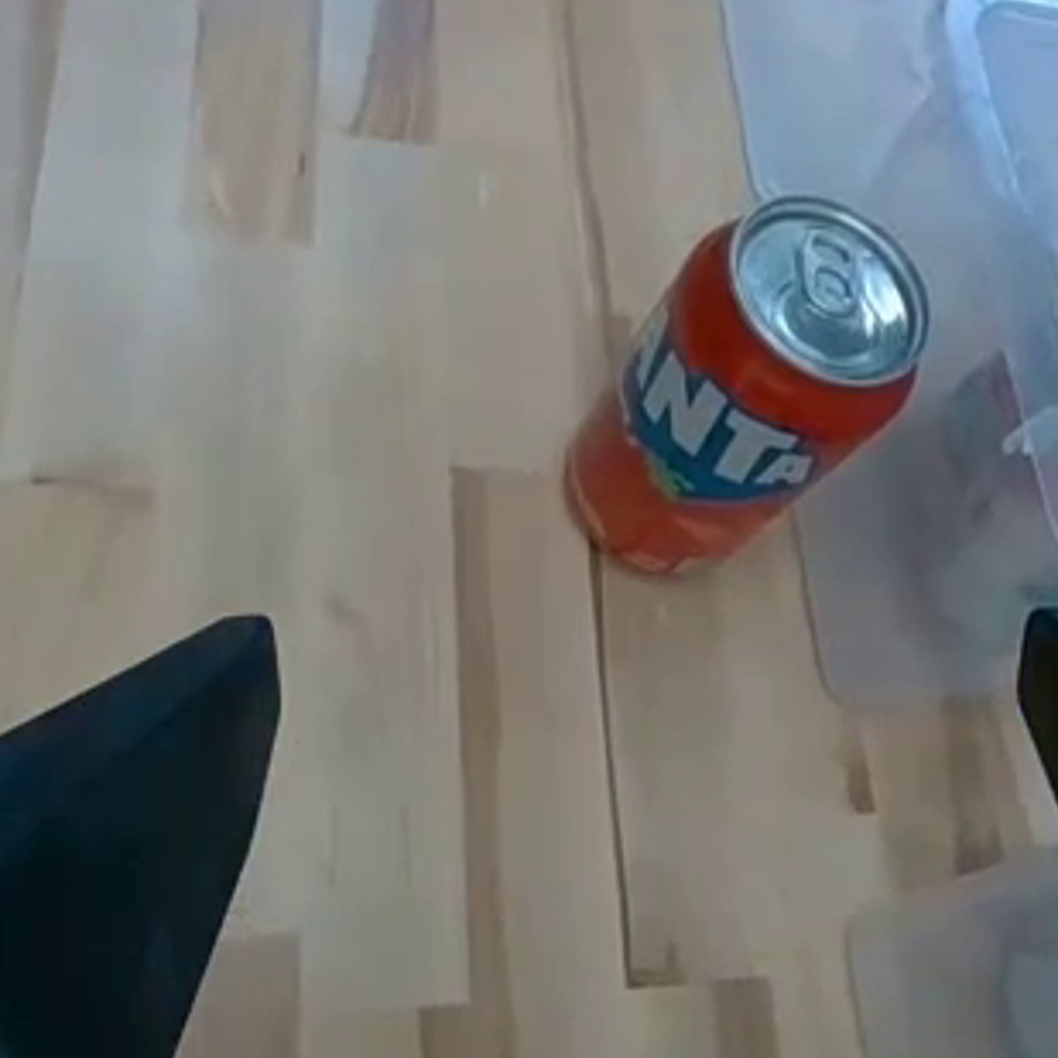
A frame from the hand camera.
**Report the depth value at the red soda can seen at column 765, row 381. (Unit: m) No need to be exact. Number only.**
0.26

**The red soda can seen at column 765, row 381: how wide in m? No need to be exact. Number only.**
0.06

